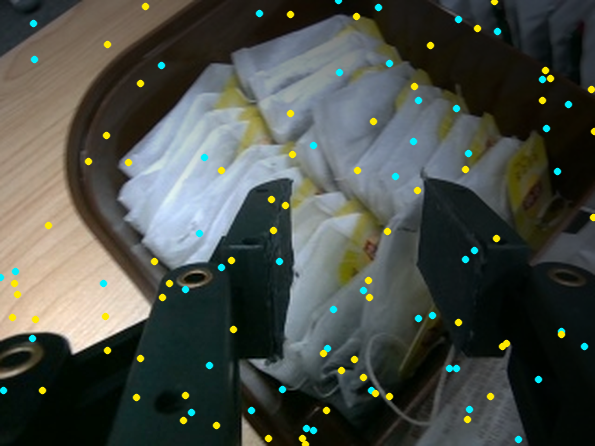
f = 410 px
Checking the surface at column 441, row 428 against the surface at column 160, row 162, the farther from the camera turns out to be the surface at column 160, row 162.
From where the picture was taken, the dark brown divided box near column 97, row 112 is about 12.5 centimeters away.
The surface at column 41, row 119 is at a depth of 20.8 centimeters.
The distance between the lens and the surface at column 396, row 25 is 15.3 centimeters.
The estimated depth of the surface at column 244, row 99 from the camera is 15.5 centimeters.
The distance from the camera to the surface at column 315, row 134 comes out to 13.9 centimeters.
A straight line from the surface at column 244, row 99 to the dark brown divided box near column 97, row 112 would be 5.1 centimeters long.
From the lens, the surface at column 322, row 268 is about 12.5 centimeters away.
